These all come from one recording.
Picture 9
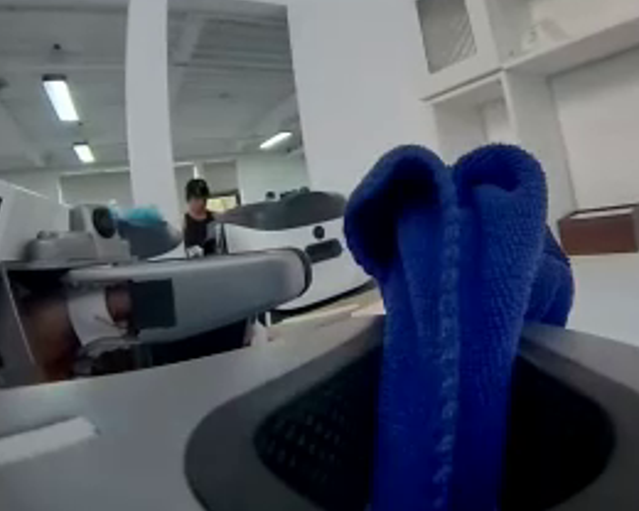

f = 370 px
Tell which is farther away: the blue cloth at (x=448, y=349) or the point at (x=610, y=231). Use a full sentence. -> Of the two, the blue cloth at (x=448, y=349) and the point at (x=610, y=231), the farther is the point at (x=610, y=231).
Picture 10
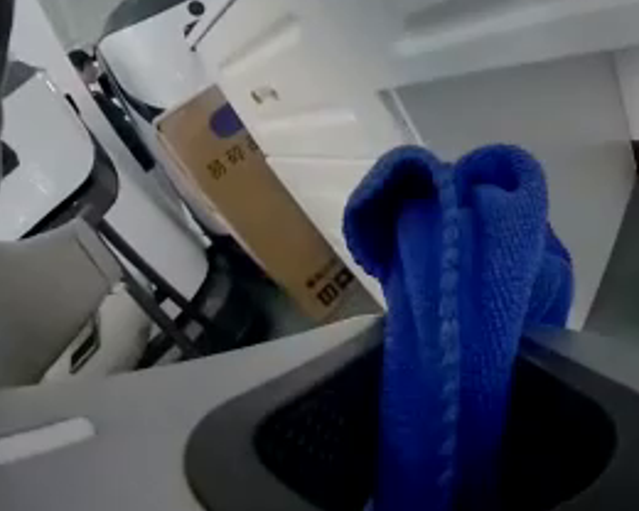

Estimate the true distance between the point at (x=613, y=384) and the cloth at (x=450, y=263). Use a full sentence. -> Taking depth into account, the point at (x=613, y=384) and the cloth at (x=450, y=263) are 0.043 metres apart.
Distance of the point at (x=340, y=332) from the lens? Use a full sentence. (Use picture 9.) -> The z-distance from the camera to the point at (x=340, y=332) is 0.104 metres.
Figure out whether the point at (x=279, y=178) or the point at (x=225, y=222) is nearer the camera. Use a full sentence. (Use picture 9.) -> When the point at (x=225, y=222) and the point at (x=279, y=178) are compared by distance to the camera, the closer is the point at (x=225, y=222).
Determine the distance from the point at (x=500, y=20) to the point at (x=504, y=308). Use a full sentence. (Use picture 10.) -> Measured point to point, the point at (x=500, y=20) and the point at (x=504, y=308) are 0.173 metres apart.
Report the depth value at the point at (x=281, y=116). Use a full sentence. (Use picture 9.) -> Looking through the camera, the point at (x=281, y=116) is about 4.455 metres away.
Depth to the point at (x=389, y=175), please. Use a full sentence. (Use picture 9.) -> The picture puts the point at (x=389, y=175) at a depth of 0.098 metres.
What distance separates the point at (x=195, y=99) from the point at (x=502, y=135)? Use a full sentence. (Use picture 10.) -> In the real scene, the point at (x=195, y=99) and the point at (x=502, y=135) are separated by 0.714 metres, point to point.
